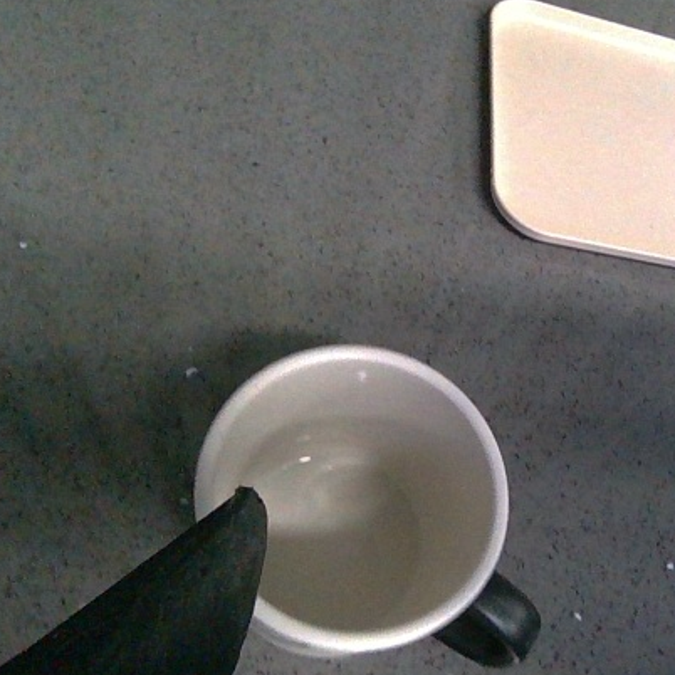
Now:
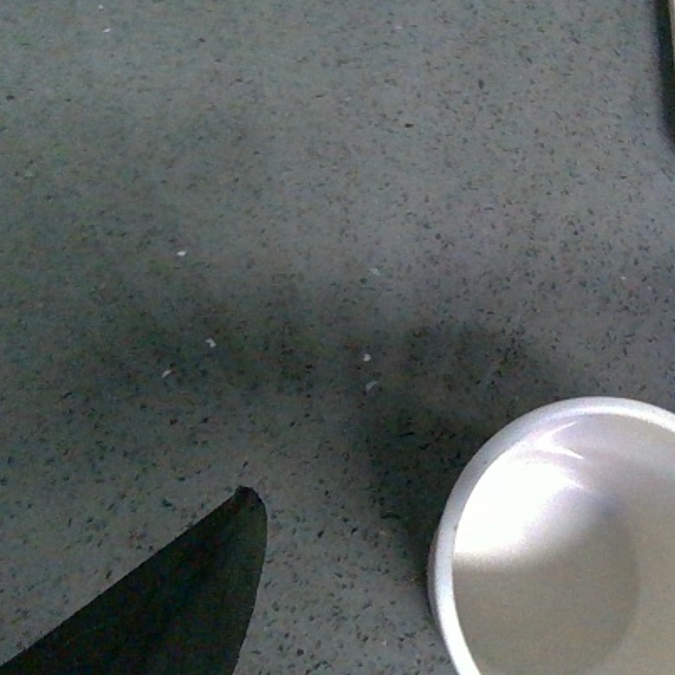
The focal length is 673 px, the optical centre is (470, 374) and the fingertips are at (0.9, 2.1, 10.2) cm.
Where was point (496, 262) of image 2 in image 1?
[320, 280]
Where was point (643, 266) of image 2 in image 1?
[451, 294]
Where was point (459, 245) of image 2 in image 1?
[288, 263]
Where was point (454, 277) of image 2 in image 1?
[280, 289]
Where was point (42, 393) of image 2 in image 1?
out of view
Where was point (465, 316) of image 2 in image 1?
[288, 321]
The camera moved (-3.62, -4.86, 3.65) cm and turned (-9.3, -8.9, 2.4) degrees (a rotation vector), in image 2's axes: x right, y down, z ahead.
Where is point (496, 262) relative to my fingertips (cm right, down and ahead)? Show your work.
Same point in image 1: (320, 280)
Lens distortion: small
With the camera's turn undone = (320, 280) rotated by (9.3, 8.9, -2.4) degrees = (418, 173)
Shift in y = 173 - 262 = -89 px
Pixels from centre = 173 - 374 = -201 px
Depth = (focal length * move down - pixels from centre * move ahead) / shift = (673 * (-4.86) - (-201) * 3.65) / (-89) = (-3270.78 - (-733.65)) / (-89) = -2537.13 / (-89) = 28.5 cm
Right of the camera = (x - centre x) * depth / focal length = (496 - 470) * 28.5 / 673 = 1.1 cm
Down from the camera = (y - centre y) * depth / focal length = (262 - 374) * 28.5 / 673 = -4.7 cm
Offset = (right, down, depth) - fingertips = (1.1, -4.7, 28.5) - (0.9, 2.1, 10.2) = (0.2, -6.8, 18.3) cm
Would the fingertips close on that exact spot? no
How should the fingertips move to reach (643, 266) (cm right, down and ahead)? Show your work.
Same point in image 1: (451, 294)
Lens distortion: small
With the camera's turn undone = (451, 294) rotated by (9.3, 8.9, -2.4) degrees = (551, 177)
Shift in x = 551 - 643 = -92 px
Pixels from centre = 551 - 470 = 81 px
Depth = (focal length * move right - pixels from centre * move ahead) / shift = (673 * (-3.62) - 81 * 3.65) / (-92) = (-2436.26 - 295.65) / (-92) = -2731.91 / (-92) = 29.7 cm
Right of the camera = (x - centre x) * depth / focal length = (643 - 470) * 29.7 / 673 = 7.6 cm
Down from the camera = (y - centre y) * depth / focal length = (266 - 374) * 29.7 / 673 = -4.8 cm
Offset = (right, down, depth) - fingertips = (7.6, -4.8, 29.7) - (0.9, 2.1, 10.2) = (6.7, -6.9, 19.5) cm
Would the fingertips close on that exact spot? no
